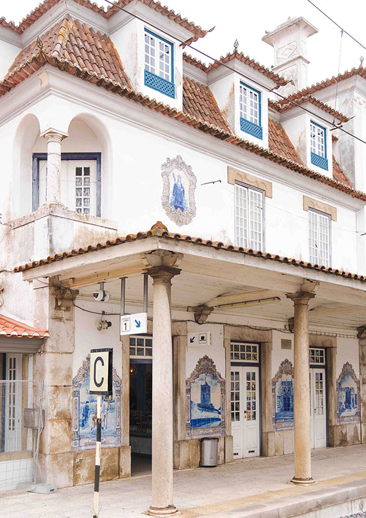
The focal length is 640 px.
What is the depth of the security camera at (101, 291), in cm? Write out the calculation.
Edges: (101, 282), (101, 301)
True span ≈ 29.1 cm
Span in pixels = 301 − 282 = 19 px
Depth = focal length × true span / span in pixels = 640 × 29.1 / 19 = 980.2 cm
